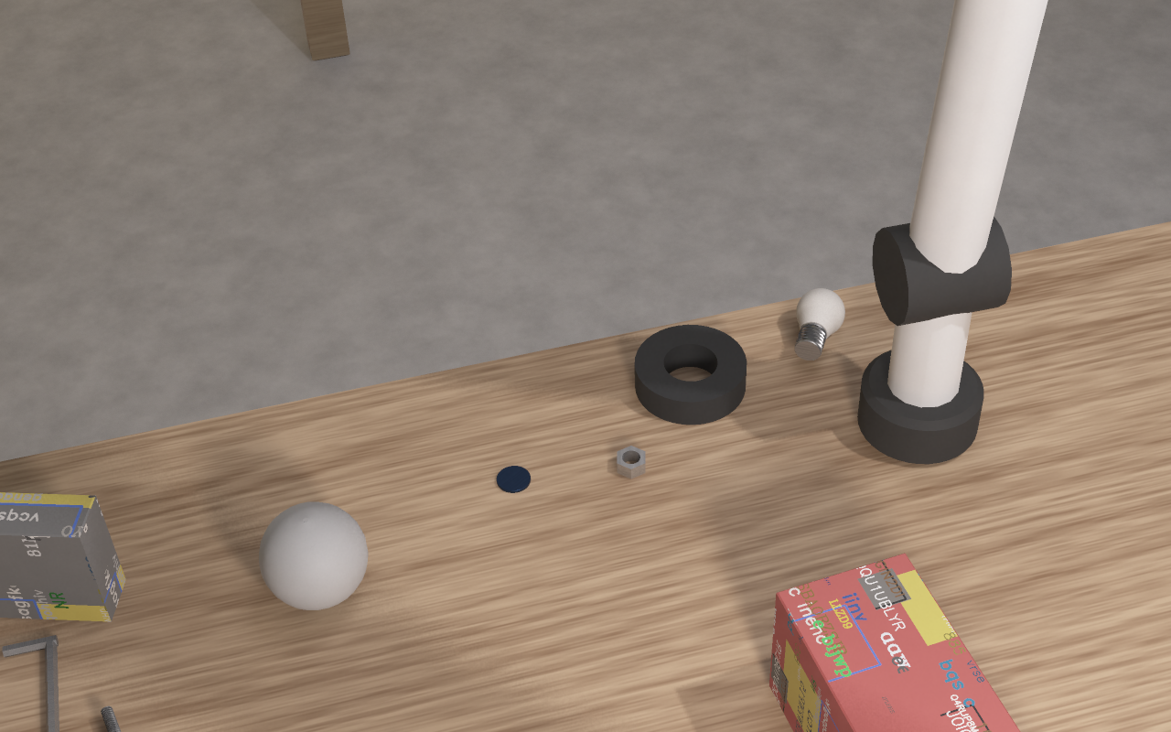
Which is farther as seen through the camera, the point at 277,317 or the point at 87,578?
the point at 277,317

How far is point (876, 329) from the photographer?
3.342 feet

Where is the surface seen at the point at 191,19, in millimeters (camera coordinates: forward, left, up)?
(2496, 597, 525)

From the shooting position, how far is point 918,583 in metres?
0.779

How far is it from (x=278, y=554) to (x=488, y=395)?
19.4cm

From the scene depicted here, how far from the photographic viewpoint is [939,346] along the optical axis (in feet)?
2.914

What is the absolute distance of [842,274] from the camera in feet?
6.632

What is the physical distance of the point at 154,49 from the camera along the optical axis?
2439 millimetres

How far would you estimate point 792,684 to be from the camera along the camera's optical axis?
0.791 m

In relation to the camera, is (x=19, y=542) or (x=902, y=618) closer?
(x=902, y=618)

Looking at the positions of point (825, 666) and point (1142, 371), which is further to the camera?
point (1142, 371)

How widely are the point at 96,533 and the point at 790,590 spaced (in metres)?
0.356

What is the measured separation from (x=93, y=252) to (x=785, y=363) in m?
1.338

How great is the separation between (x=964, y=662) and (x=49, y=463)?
535 mm

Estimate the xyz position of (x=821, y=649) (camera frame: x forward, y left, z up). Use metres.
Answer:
(0.753, -0.108, -0.129)

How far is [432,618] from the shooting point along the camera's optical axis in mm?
869

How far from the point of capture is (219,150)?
7.385ft
